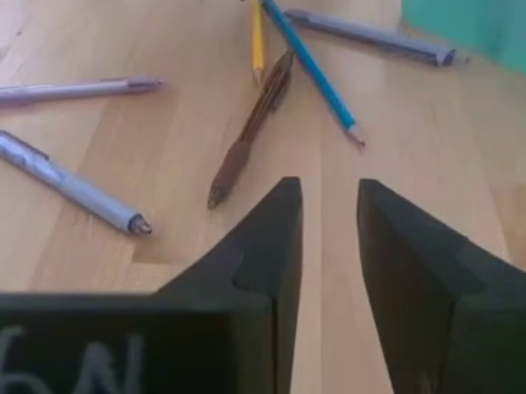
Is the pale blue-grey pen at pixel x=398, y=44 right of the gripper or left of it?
Right
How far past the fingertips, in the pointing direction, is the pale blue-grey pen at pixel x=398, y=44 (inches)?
9.6 inches
